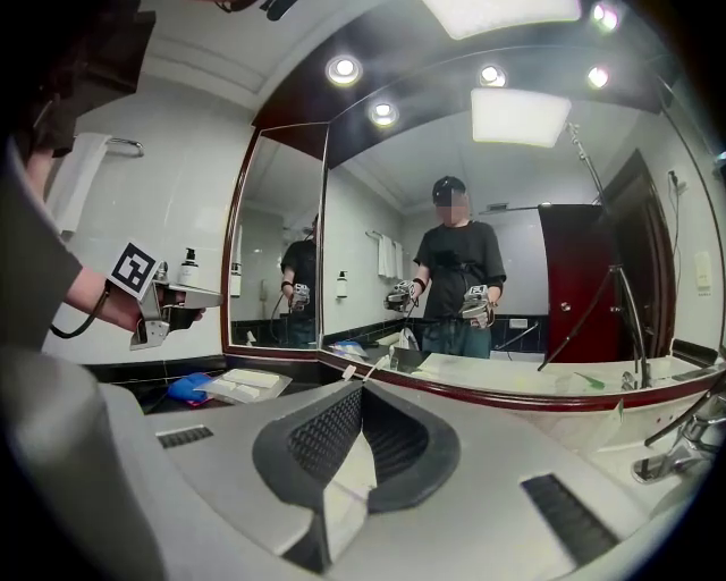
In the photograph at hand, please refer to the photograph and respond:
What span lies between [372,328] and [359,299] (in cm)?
30.4

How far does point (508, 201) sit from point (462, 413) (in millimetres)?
2235

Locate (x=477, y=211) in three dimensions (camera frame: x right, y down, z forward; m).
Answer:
(1.378, -1.006, 1.775)

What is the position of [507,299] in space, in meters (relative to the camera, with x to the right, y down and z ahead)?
(1.786, 0.074, 1.784)

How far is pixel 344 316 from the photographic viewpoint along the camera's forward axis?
1108 millimetres

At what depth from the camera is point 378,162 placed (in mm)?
1162

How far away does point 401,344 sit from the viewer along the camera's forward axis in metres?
1.355

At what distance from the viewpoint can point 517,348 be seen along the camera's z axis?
1.737 m

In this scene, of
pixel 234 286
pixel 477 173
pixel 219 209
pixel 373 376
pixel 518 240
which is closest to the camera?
pixel 373 376

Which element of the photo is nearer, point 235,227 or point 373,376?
point 373,376

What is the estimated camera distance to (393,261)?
1544mm

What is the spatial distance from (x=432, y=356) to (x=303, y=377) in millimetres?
658

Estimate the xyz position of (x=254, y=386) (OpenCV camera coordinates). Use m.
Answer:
(-0.336, 0.284, 0.429)

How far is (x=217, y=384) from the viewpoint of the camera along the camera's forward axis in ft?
1.288

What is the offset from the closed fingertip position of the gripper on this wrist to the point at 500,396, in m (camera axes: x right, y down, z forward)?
(0.274, 0.151, 0.147)

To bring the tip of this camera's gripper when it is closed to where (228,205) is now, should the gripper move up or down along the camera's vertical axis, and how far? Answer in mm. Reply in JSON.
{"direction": "up", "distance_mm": 411}

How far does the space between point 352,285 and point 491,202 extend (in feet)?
6.022

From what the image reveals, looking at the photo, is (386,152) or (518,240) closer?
(386,152)

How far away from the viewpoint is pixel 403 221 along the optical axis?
6.282 ft

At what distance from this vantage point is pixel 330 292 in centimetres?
101.3

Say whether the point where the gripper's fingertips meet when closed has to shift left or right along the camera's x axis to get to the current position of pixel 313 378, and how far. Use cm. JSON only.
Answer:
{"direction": "left", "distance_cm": 17.9}

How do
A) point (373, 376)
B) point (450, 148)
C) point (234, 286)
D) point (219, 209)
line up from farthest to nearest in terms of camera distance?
1. point (450, 148)
2. point (234, 286)
3. point (219, 209)
4. point (373, 376)

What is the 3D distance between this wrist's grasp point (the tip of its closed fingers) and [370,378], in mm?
370

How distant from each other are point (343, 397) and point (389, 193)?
73.20 inches

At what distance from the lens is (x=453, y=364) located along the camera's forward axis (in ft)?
2.391

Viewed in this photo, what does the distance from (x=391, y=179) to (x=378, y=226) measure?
1.496 ft

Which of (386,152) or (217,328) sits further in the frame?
(386,152)
